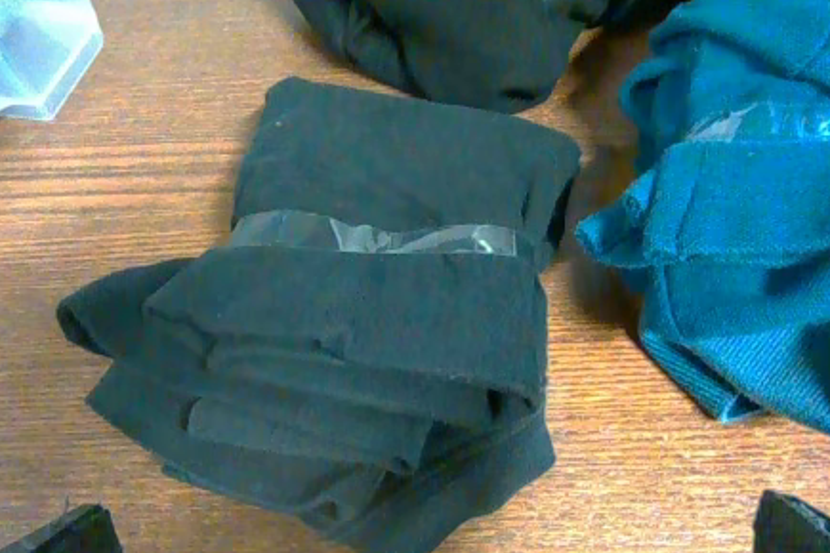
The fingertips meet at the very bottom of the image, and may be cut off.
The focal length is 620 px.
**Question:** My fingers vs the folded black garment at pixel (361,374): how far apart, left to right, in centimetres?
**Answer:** left: 1.3 centimetres

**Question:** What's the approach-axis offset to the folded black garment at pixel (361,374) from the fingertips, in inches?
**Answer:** about 2.7 inches

